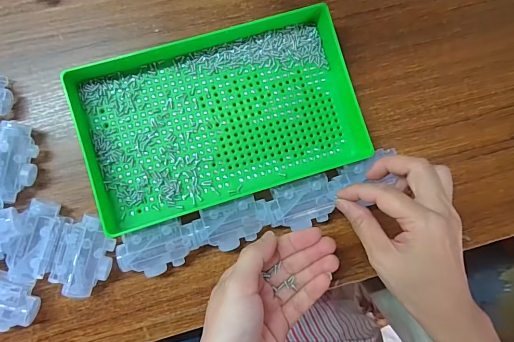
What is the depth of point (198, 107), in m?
0.314
